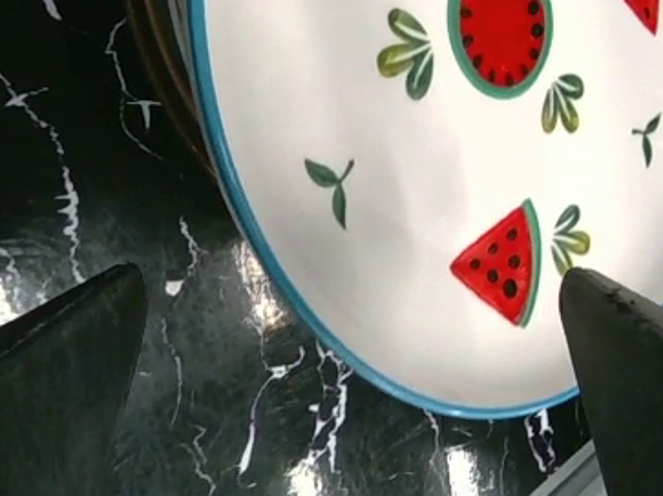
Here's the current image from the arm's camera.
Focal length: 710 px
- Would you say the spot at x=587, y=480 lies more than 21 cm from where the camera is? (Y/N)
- Y
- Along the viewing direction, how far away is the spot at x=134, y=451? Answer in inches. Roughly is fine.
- Depth: 10 in.
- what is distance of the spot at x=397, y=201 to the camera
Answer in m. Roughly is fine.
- Looks like 0.17 m.
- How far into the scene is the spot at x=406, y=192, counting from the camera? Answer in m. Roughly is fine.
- Depth: 0.17 m.
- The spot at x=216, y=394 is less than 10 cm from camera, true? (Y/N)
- N
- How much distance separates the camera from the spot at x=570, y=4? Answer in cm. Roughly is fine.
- Somewhere near 20 cm.
